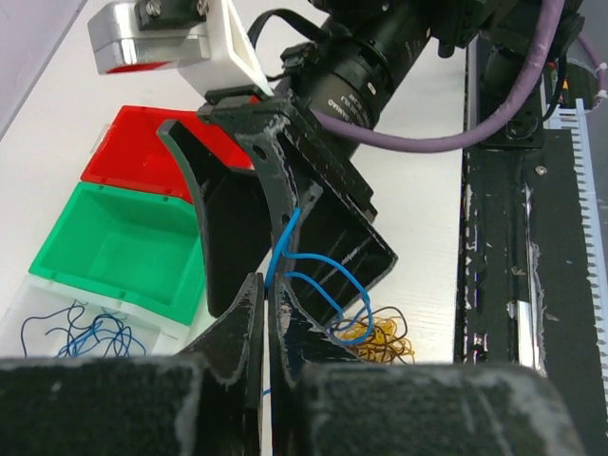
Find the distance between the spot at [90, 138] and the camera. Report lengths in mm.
About 605 mm.
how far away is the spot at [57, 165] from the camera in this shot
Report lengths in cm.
The spot at [57, 165] sits about 58.8 cm away.
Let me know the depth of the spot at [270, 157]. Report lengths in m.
Looks like 0.160 m.
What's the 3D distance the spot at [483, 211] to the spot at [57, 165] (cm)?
Close to 58.6 cm.
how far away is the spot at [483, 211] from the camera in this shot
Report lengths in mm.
It's about 468 mm away.
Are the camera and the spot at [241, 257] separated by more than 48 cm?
No.
